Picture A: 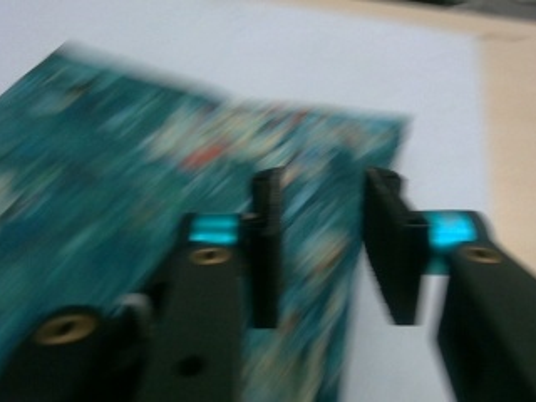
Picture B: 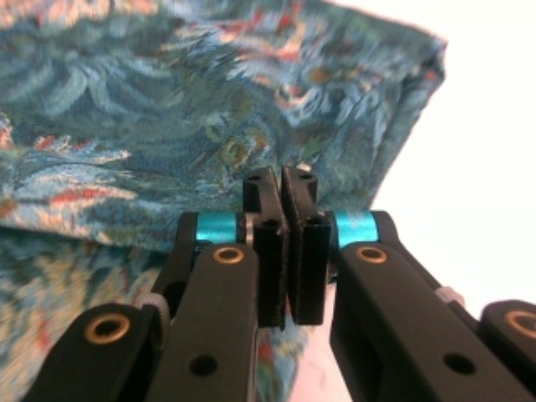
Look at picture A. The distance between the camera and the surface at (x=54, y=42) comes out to 0.29 metres.
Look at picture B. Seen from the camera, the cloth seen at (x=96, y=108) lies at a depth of 0.18 metres.
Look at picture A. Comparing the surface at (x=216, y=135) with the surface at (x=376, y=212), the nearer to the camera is the surface at (x=376, y=212).
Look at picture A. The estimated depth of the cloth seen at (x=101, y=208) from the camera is 0.19 metres.
